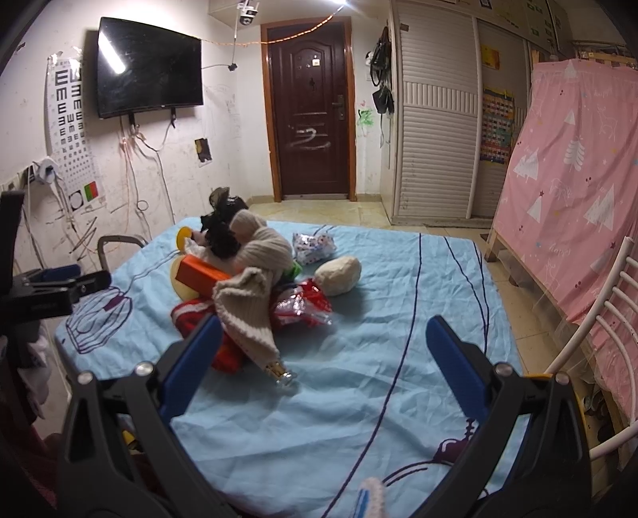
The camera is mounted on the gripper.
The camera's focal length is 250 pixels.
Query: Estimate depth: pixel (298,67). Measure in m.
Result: 1.97 m
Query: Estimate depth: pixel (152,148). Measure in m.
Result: 1.06 m
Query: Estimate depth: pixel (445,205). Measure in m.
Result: 1.96 m
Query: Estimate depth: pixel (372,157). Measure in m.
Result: 2.38 m
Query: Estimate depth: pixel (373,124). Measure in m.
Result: 2.19 m
